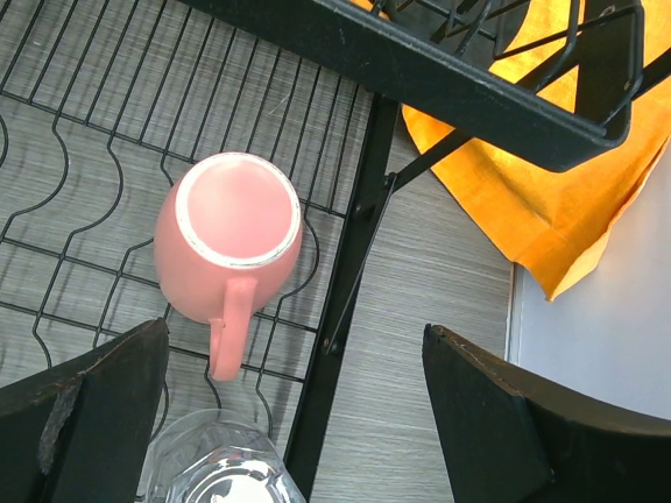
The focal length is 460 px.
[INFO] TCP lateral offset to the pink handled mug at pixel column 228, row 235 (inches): left by 1.2
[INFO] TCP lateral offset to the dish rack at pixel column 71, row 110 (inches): left by 6.2
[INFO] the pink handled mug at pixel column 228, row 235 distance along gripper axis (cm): 6.5
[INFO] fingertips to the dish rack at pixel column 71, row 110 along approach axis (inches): 8.1
